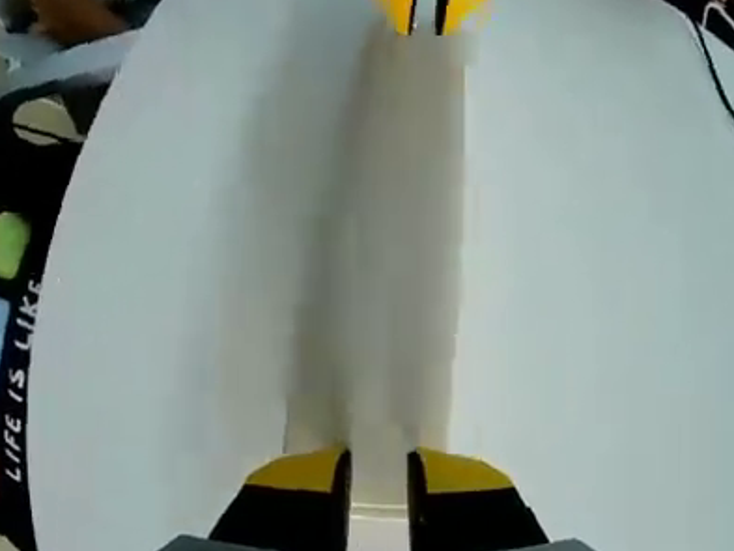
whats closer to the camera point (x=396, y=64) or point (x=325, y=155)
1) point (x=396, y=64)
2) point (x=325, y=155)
1

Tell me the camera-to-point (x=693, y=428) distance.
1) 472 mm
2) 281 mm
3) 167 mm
3

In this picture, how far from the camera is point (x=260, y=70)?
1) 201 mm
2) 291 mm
1

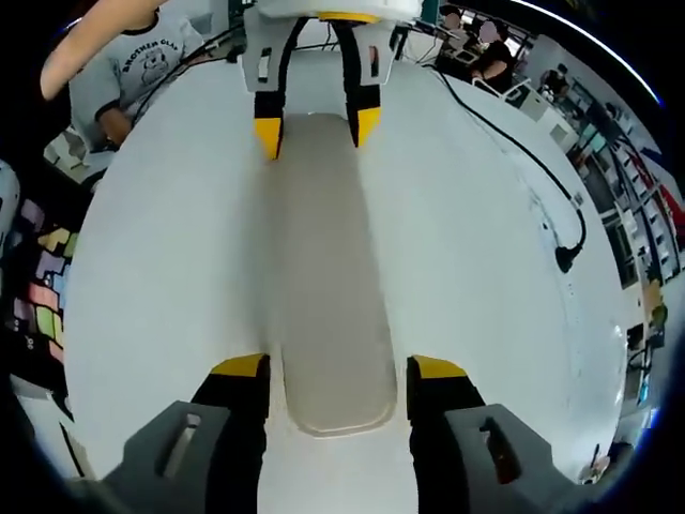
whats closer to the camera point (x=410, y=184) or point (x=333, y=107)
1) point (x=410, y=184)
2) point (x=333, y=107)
1

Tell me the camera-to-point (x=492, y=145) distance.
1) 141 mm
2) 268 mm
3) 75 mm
2

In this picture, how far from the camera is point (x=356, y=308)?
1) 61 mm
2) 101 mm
2

